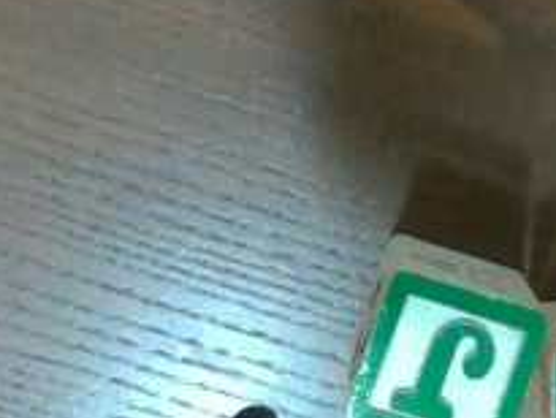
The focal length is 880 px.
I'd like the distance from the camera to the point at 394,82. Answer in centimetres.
18.0 cm
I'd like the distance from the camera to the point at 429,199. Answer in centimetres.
18.3 cm
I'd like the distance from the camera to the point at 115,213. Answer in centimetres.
19.0 cm
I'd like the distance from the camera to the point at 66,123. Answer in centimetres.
18.8 cm
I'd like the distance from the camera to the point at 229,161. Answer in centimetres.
18.6 cm
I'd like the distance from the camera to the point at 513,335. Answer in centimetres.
15.5 cm
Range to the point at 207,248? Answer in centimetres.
18.9 cm
